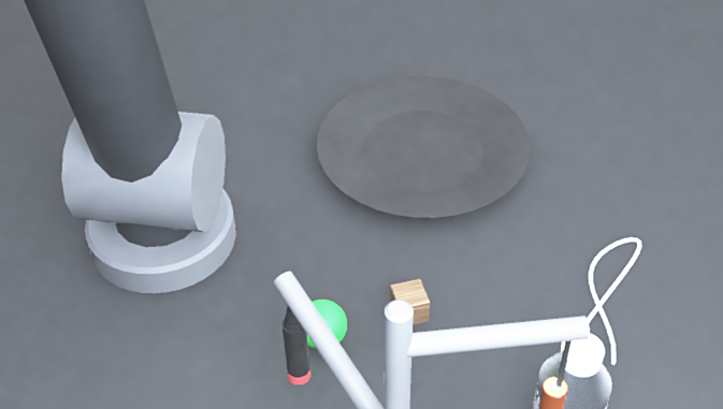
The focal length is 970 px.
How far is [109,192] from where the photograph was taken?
0.835 meters

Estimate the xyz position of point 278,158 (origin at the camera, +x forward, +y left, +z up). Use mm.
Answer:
(1028, 87, 49)

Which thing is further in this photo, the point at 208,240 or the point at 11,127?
the point at 11,127

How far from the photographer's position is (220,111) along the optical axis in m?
1.084

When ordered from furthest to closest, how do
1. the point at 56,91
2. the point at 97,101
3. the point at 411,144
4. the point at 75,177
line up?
the point at 56,91
the point at 411,144
the point at 75,177
the point at 97,101

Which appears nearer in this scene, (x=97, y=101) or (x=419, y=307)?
(x=97, y=101)

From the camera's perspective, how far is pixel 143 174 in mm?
821

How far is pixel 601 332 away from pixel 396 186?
25.6 cm

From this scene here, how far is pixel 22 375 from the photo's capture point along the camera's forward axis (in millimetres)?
838

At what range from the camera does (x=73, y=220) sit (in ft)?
3.174

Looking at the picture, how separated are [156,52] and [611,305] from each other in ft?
1.500

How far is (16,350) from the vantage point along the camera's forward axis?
2.811 feet

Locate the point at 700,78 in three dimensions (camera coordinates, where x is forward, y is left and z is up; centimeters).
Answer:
(111.3, -39.2, 14.5)

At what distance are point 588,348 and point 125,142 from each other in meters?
0.394

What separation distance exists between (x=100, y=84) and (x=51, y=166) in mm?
328

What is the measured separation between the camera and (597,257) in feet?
3.012

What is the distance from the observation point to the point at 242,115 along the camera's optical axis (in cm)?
107.8
